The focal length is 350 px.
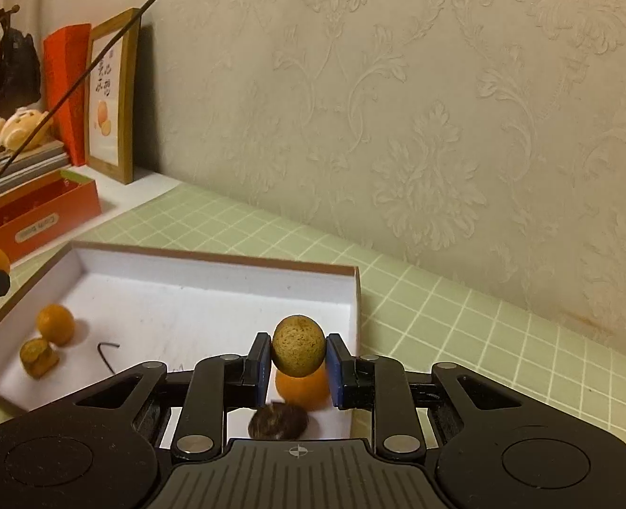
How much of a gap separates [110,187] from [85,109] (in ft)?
0.899

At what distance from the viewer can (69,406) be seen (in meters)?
0.058

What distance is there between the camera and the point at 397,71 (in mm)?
336

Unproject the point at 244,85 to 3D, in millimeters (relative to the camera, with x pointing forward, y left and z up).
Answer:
(459, 95, 243)

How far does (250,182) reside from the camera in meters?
0.533

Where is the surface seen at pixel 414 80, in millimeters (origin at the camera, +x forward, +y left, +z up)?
(330, -109, 183)

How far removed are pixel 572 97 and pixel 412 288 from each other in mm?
262

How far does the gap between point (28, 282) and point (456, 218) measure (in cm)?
46.4

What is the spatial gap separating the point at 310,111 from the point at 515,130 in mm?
246

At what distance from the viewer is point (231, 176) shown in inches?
21.78

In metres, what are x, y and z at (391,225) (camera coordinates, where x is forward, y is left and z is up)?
(0.423, -0.096, 0.035)

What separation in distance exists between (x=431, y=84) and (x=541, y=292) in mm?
256

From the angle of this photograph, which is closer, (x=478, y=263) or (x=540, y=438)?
(x=540, y=438)

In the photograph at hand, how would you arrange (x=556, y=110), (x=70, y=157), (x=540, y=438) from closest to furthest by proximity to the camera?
(x=540, y=438) → (x=556, y=110) → (x=70, y=157)

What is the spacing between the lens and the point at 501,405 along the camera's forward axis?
7.1 cm

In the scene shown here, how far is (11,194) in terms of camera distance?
1.518 ft

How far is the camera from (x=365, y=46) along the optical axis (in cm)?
34.1

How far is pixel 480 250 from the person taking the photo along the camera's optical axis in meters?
0.367

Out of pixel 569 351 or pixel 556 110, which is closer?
pixel 556 110

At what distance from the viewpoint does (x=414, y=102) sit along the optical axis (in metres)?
0.343

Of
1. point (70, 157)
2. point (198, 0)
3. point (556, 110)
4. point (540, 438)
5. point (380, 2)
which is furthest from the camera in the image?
point (70, 157)

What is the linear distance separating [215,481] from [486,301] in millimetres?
362
